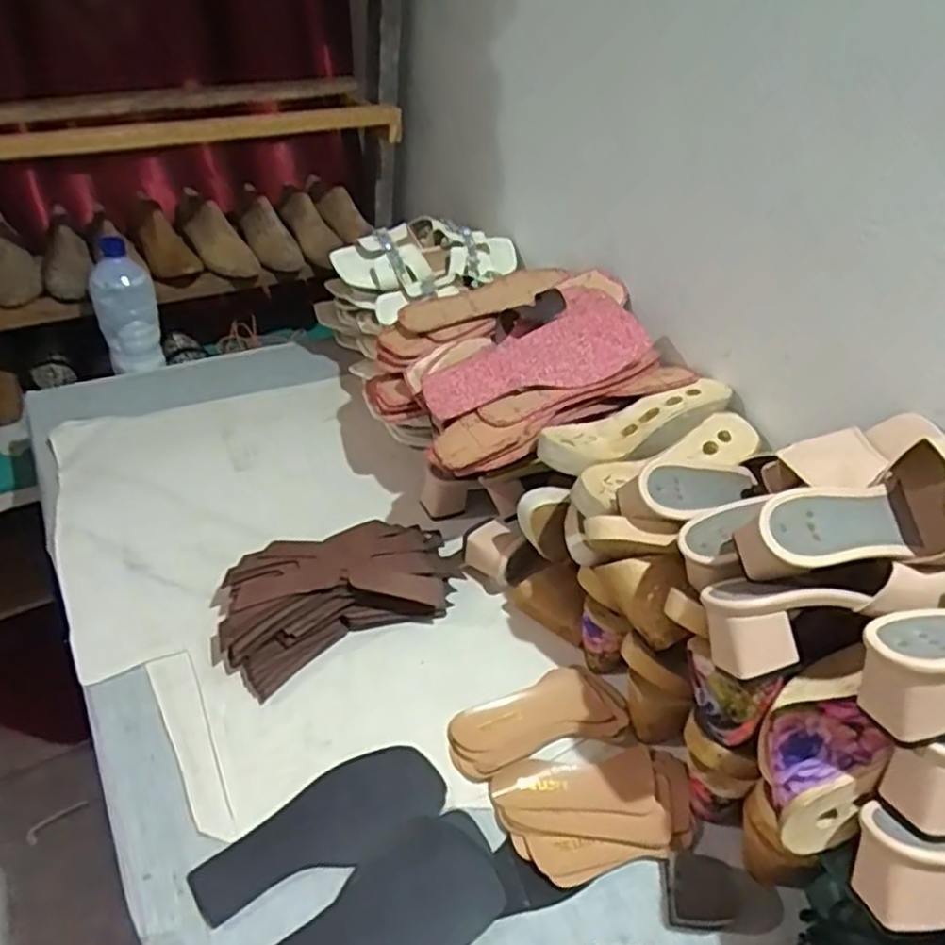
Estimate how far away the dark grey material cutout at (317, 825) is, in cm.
62.9
